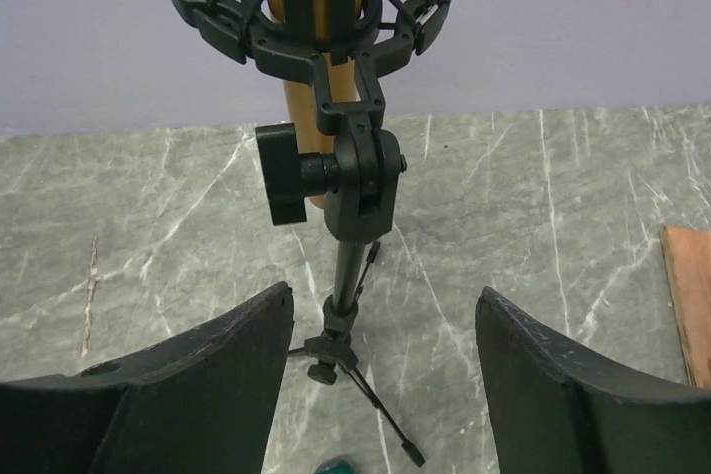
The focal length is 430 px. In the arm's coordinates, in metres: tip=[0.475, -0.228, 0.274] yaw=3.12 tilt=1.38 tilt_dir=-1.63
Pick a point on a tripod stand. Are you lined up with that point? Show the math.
Tripod stand: pixel (351, 175)
Going straight down, the gripper lands at: (334, 399)
Error right in the image ≈ -0.017 m, after correcting for the viewing angle (in raw pixels, the point is right of the landing spot)
Error up in the image ≈ 0.011 m
Image right, in the arm's axes = (cos(yaw), sin(yaw)) = (cos(3.12), sin(3.12)) = (-1.000, 0.022)
Image up, in the arm's axes = (-sin(yaw), cos(yaw)) = (-0.022, -1.000)
Move = error right × image right + error up × image up = -0.017 × (-1.000, 0.022) + 0.011 × (-0.022, -1.000) = (0.017, -0.011) m
Target = tip + move = (0.475, -0.228) + (0.017, -0.011) = (0.492, -0.239) m
Distance to move = √(0.017² + (-0.011)²) = 0.02025 m
Lined up (within 0.02 m)? 0.02025 ≥ 0.02, so no
